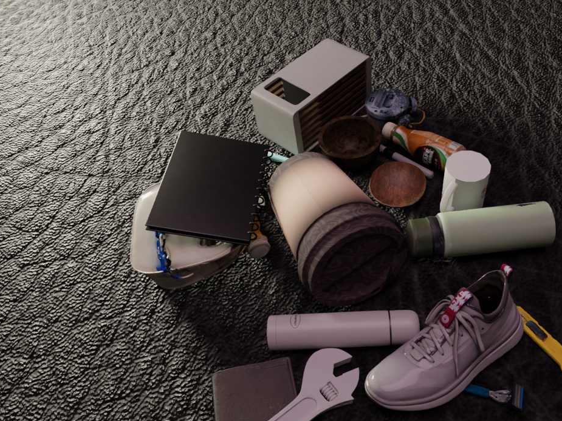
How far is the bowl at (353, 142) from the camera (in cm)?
107.8
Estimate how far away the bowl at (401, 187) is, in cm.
102.2
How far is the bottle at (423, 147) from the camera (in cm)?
106.5
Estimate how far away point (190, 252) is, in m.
0.881
